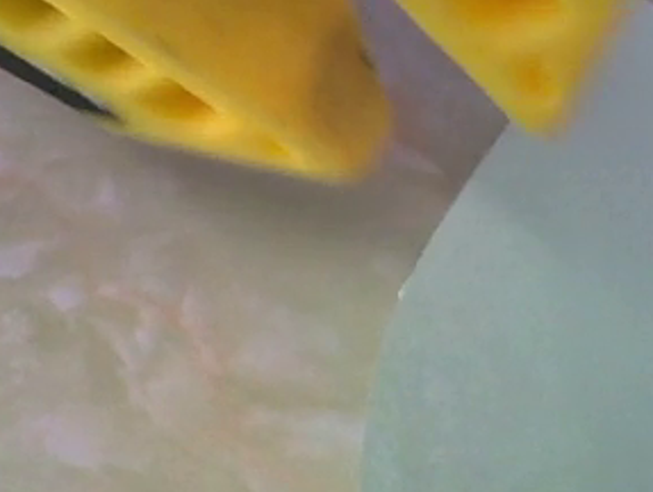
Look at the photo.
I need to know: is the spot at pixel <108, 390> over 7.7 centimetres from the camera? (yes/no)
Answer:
yes
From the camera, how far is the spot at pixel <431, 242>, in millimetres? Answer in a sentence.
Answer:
The spot at pixel <431, 242> is at a depth of 178 millimetres.
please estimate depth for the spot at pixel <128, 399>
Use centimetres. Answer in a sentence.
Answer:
The spot at pixel <128, 399> appears at a camera distance of 15 centimetres.
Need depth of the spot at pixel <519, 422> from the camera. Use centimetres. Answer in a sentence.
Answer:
The camera sees the spot at pixel <519, 422> at a depth of 15 centimetres.
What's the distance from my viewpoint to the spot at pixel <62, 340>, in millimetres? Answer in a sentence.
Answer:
From the viewpoint of this photo, the spot at pixel <62, 340> is 157 millimetres away.
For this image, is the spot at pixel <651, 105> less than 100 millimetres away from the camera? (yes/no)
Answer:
no
